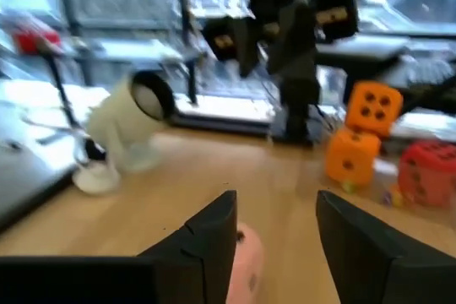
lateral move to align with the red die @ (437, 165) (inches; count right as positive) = 10.9
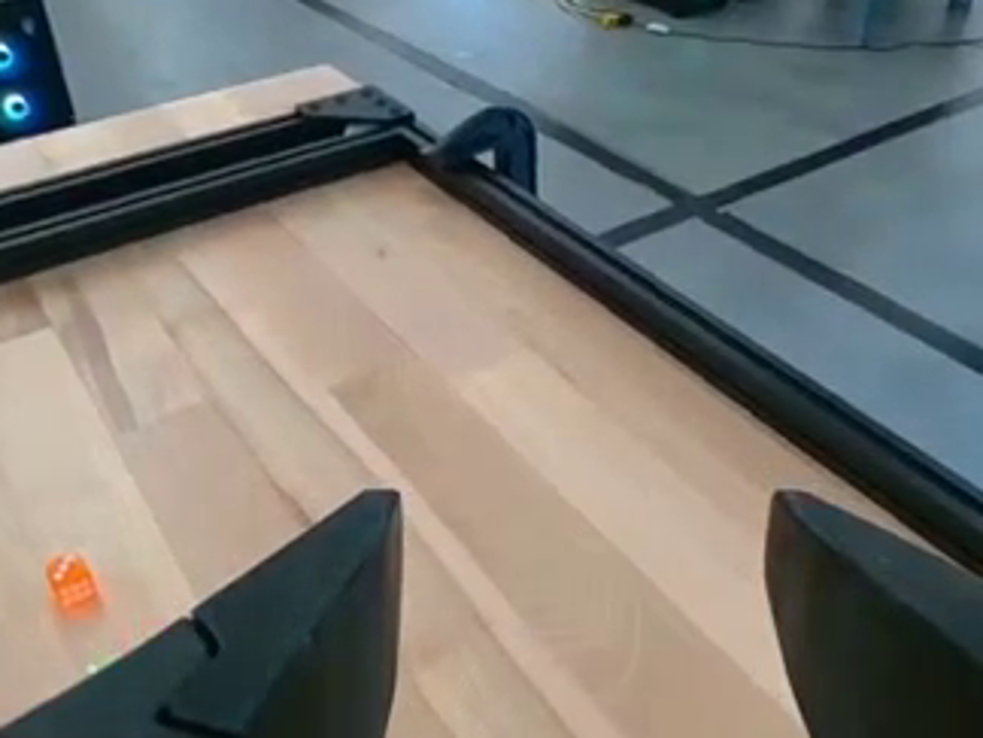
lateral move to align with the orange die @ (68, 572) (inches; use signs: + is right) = -6.8
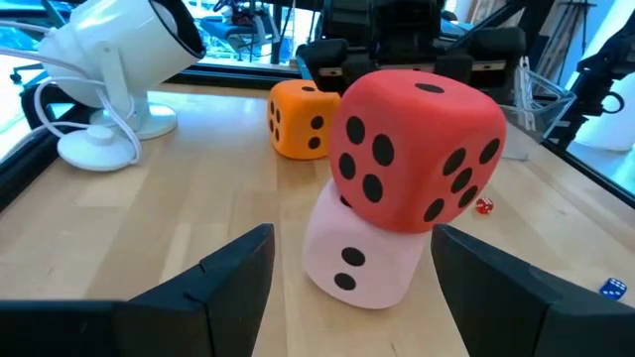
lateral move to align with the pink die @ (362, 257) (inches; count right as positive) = 0.7
